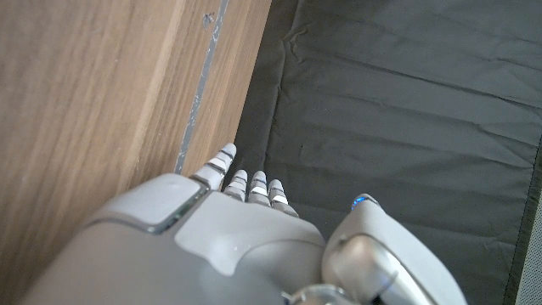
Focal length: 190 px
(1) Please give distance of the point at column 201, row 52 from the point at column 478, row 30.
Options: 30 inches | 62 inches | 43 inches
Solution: 30 inches
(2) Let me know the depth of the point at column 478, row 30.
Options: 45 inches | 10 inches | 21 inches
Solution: 21 inches
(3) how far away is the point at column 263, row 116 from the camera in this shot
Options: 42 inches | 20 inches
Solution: 20 inches
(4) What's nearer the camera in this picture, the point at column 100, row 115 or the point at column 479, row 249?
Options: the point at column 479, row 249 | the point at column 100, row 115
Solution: the point at column 100, row 115
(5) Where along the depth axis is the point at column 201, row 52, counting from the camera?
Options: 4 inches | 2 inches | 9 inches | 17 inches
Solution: 9 inches
